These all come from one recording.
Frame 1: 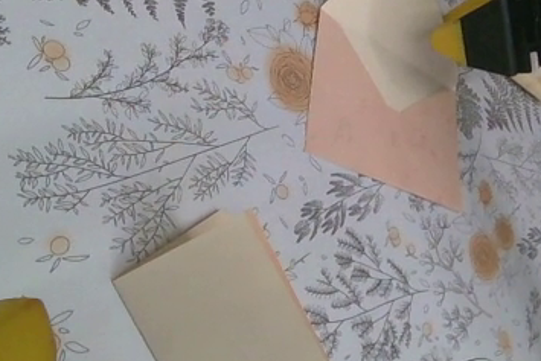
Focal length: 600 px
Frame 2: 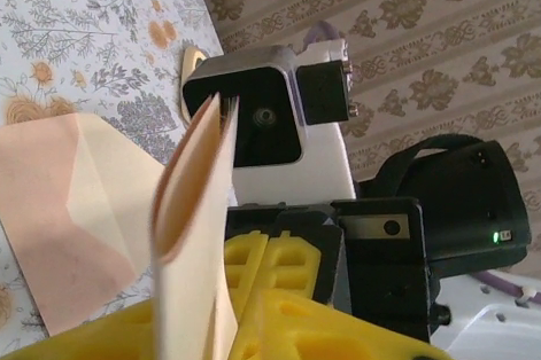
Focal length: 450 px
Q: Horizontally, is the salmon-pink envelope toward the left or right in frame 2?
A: Left
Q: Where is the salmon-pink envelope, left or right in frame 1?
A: Right
